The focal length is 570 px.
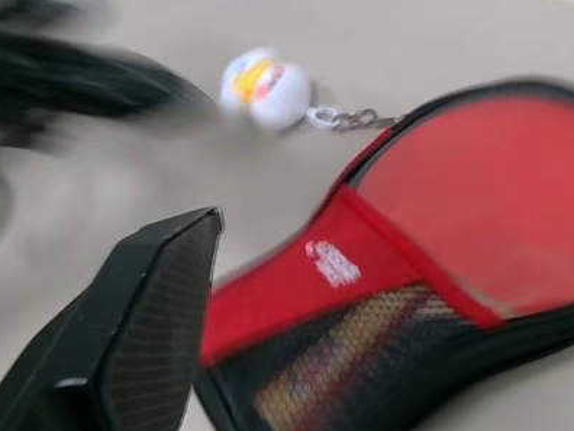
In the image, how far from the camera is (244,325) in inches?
11.37

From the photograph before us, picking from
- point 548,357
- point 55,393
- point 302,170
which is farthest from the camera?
point 302,170

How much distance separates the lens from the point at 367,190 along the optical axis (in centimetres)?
32.5

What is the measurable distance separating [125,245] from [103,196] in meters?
0.317

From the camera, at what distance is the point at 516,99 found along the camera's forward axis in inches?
13.61

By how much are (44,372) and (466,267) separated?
24.8 centimetres

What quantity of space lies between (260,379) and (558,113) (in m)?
0.231

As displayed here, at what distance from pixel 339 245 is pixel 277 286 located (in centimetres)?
3.9

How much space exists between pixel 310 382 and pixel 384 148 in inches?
5.85

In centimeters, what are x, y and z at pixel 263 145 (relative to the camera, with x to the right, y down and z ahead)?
(-1.5, -4.7, 38.5)

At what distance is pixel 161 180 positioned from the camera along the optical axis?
0.383 metres

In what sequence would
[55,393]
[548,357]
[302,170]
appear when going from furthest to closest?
[302,170]
[548,357]
[55,393]

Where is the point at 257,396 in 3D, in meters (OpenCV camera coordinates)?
(-0.012, 0.080, 0.264)

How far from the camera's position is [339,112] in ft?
1.272

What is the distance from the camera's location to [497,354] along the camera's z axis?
248 mm

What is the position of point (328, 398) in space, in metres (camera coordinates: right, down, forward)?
(0.019, 0.079, 0.254)

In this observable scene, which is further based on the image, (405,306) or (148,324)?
(405,306)

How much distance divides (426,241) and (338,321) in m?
0.064

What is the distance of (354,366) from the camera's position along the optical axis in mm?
260

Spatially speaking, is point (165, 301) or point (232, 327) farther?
point (232, 327)

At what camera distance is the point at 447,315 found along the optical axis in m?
0.264

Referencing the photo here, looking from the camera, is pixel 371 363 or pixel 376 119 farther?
pixel 376 119

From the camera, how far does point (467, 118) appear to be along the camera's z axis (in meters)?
0.347
